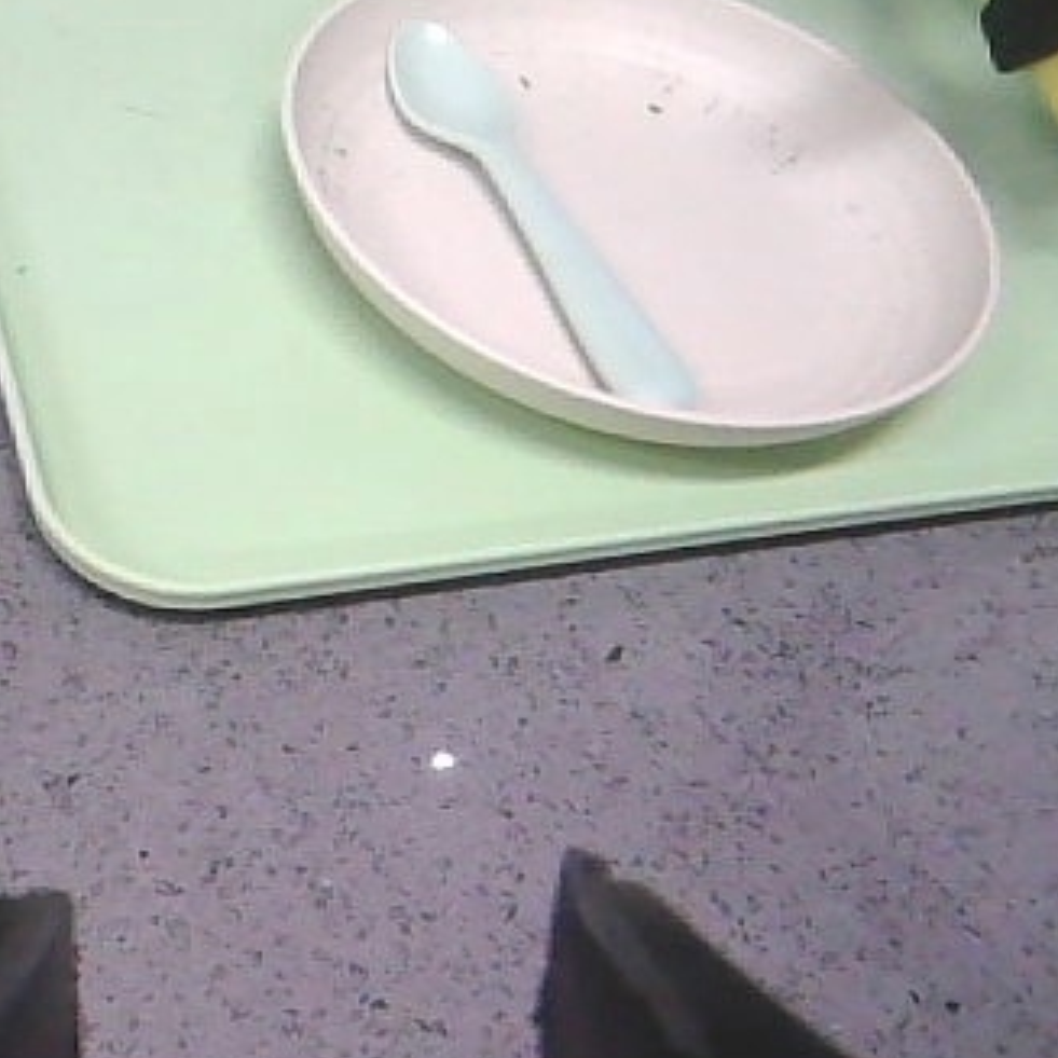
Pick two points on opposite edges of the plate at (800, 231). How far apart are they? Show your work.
Real size ≈ 19.4 cm
Edges: (286, 87), (989, 321)
Apparent size = √((989 − 286)² + (321 − 87)²) = 741 px
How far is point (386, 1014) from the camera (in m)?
0.298
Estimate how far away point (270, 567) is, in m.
0.356
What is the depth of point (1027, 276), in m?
0.475
